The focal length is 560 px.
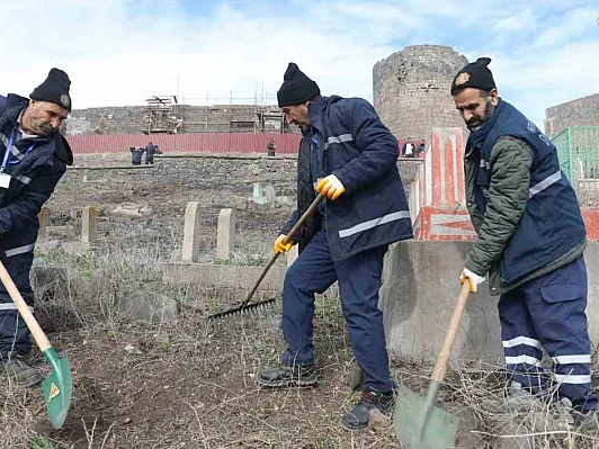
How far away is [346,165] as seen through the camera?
2.74m

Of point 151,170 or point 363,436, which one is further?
point 151,170

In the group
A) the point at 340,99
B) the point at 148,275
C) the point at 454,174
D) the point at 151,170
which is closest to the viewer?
the point at 340,99

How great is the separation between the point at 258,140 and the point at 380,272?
23041mm

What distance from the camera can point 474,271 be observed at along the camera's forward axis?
8.34 ft

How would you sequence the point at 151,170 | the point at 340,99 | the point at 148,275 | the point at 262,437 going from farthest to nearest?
the point at 151,170, the point at 148,275, the point at 340,99, the point at 262,437

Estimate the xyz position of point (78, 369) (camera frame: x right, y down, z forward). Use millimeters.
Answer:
(-1279, 840, 3259)

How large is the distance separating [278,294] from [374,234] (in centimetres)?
217

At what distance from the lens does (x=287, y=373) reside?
2987 millimetres

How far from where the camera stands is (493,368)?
3.16 metres

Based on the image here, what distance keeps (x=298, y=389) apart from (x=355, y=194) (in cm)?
106

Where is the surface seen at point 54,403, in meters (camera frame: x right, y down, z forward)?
(-1.04, 0.76, 2.40)

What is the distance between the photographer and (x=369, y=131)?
2806mm

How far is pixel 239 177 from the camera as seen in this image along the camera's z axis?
20.4 m

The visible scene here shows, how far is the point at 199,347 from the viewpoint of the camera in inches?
139

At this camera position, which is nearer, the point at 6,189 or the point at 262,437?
the point at 262,437

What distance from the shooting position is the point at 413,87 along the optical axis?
28032mm

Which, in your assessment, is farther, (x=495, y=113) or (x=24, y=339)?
(x=24, y=339)

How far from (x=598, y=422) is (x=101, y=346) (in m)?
2.80

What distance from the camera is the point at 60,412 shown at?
2.34 metres

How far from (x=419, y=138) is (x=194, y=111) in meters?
12.3

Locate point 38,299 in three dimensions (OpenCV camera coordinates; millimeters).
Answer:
(-1868, 541, 4043)

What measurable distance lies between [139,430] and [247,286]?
2.41 metres
